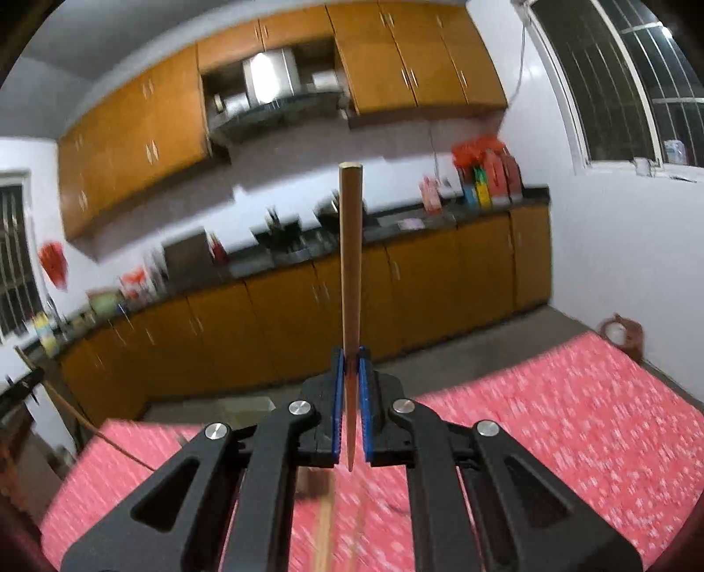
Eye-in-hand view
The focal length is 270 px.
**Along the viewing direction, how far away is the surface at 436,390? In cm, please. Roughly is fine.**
about 126 cm

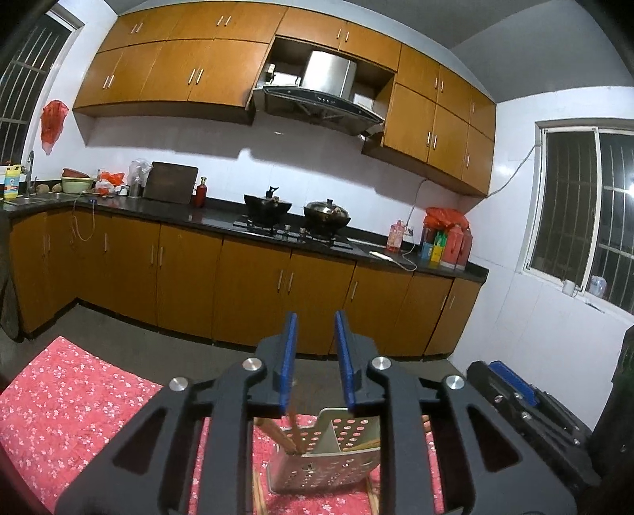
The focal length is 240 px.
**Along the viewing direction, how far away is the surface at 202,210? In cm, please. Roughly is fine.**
about 151 cm

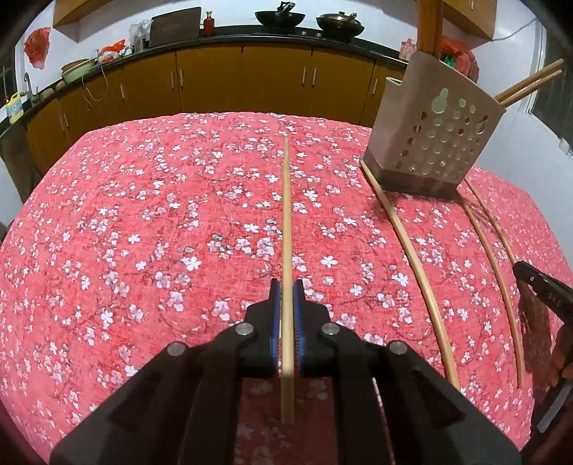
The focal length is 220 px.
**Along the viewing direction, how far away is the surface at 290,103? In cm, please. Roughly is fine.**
about 114 cm

